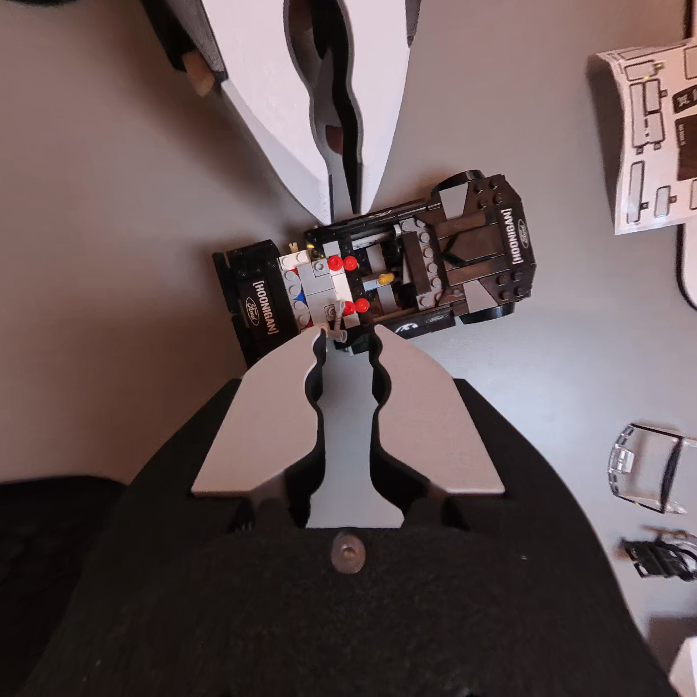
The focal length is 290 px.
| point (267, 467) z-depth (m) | 0.068 |
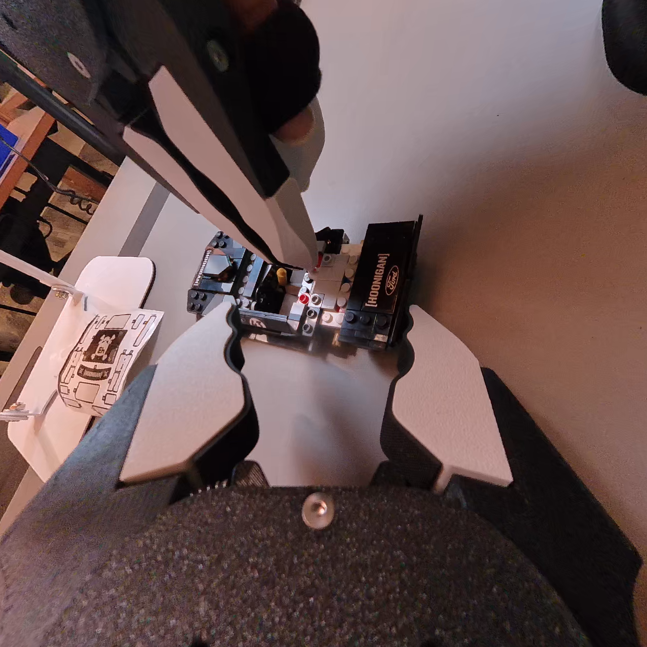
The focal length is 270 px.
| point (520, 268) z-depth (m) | 0.129 |
